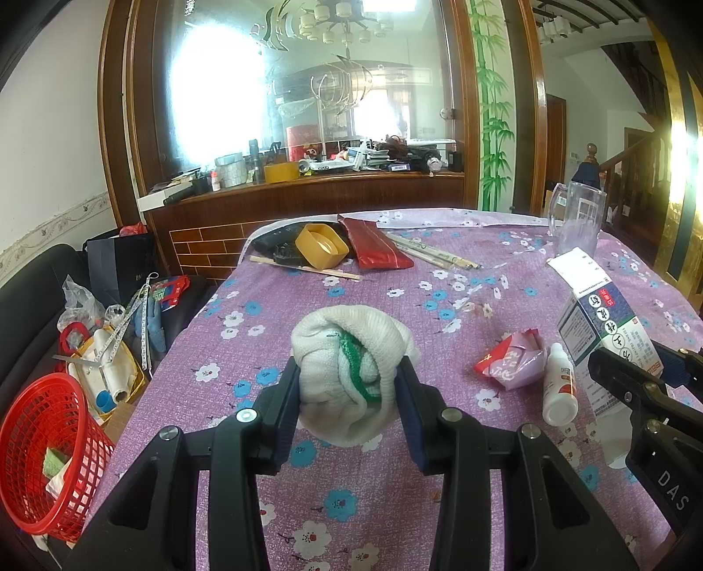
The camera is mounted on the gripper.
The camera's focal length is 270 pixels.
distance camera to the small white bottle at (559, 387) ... 14.9 cm
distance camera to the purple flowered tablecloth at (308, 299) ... 33.0 cm
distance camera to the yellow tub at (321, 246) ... 39.7 cm
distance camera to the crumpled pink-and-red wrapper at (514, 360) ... 17.4 cm
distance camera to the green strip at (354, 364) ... 10.2 cm
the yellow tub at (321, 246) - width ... 7.2 cm
